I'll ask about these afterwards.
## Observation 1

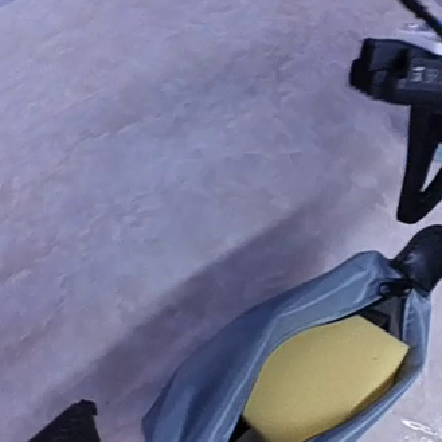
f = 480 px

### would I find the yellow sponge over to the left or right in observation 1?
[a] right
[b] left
a

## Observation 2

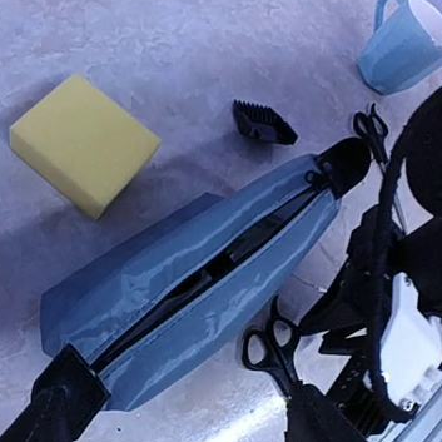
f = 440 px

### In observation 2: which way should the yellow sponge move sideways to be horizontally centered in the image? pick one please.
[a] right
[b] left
a

